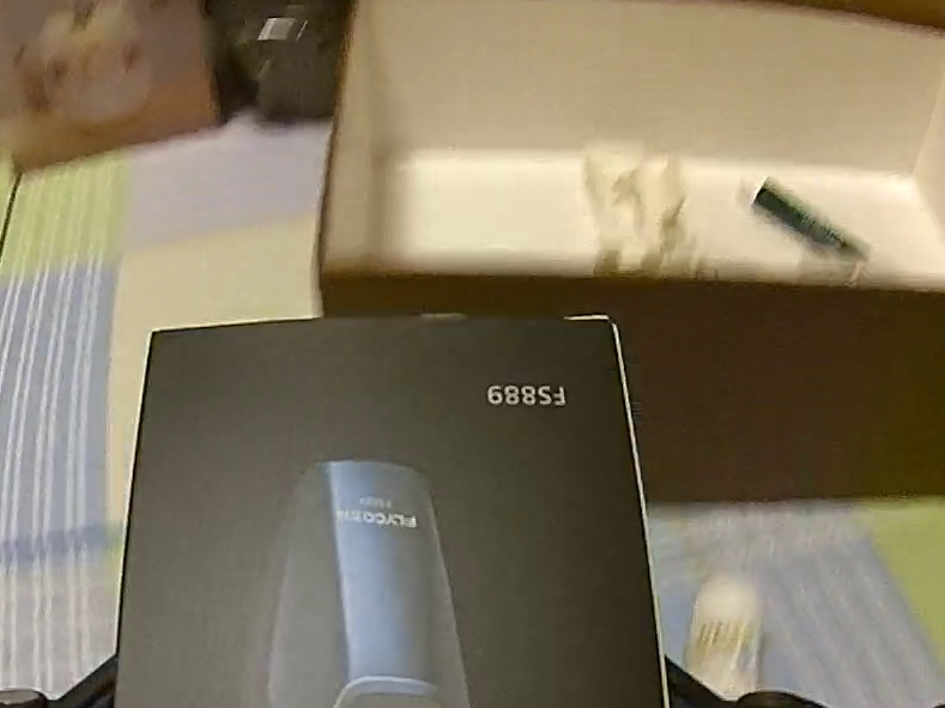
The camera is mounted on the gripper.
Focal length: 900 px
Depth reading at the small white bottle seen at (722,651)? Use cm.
27.1 centimetres
